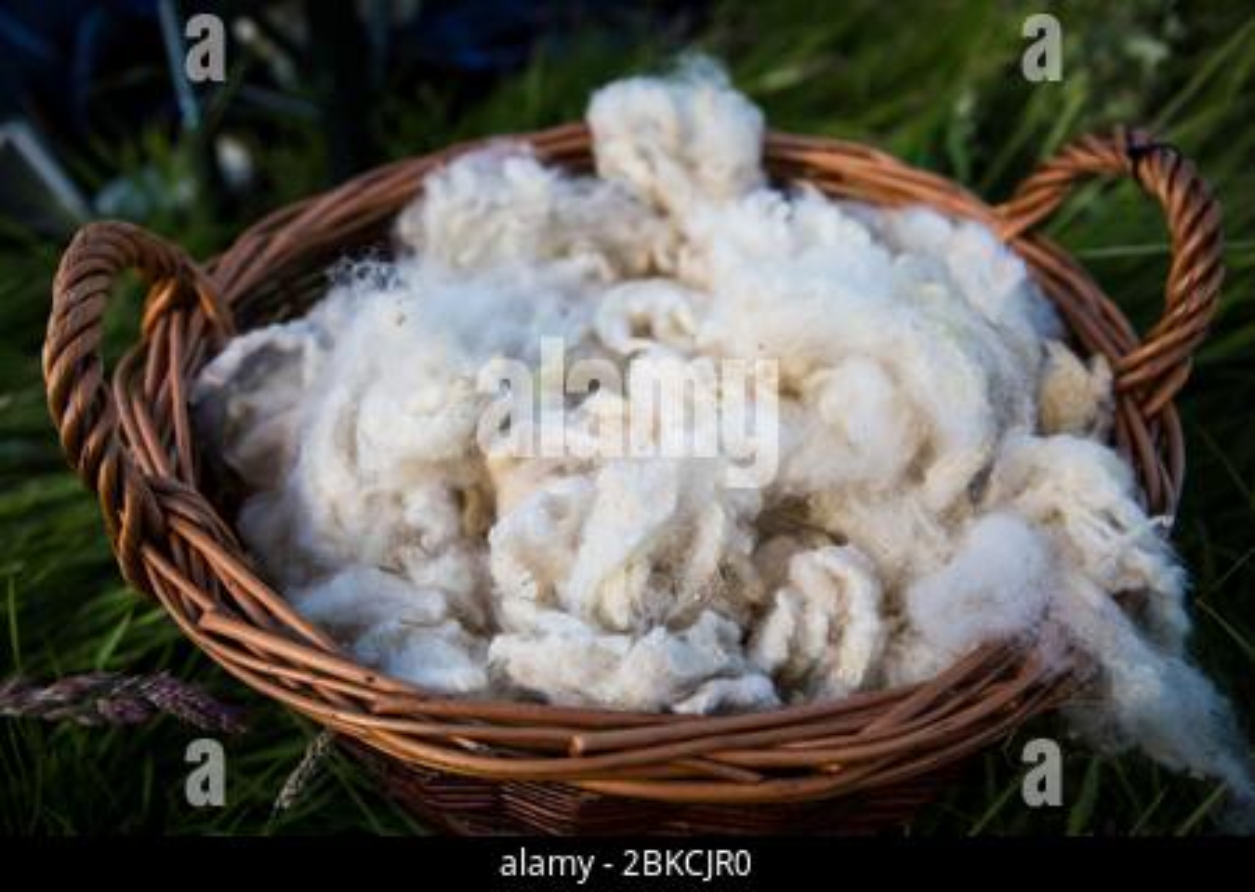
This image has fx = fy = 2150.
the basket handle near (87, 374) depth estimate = 85.6 centimetres.
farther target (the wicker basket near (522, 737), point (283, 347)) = Point (283, 347).
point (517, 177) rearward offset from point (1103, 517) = 18.3 centimetres.
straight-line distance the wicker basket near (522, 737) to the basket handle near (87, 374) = 22.6 centimetres.
